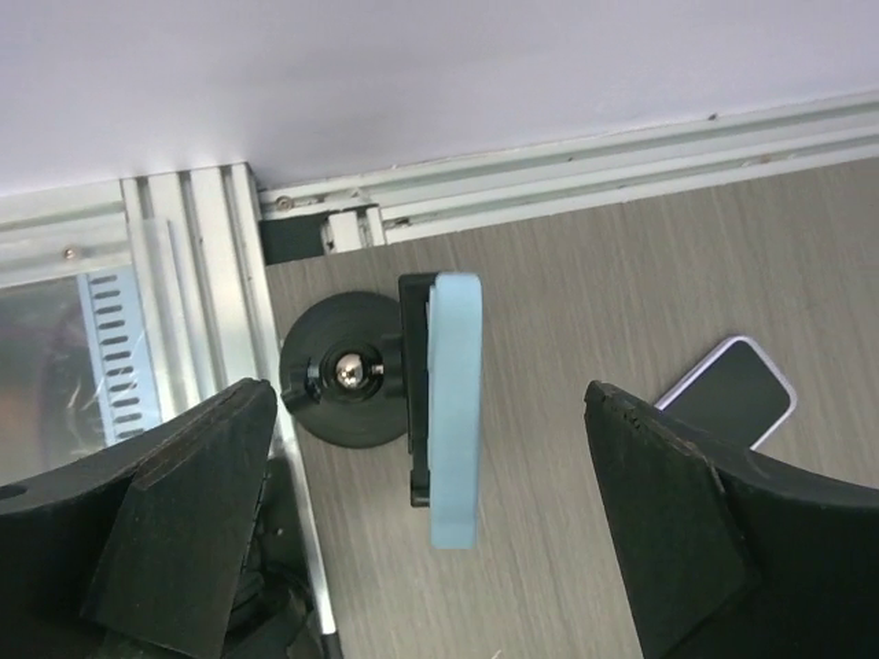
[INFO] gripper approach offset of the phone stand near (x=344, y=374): 0.14m
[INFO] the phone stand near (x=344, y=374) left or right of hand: Left
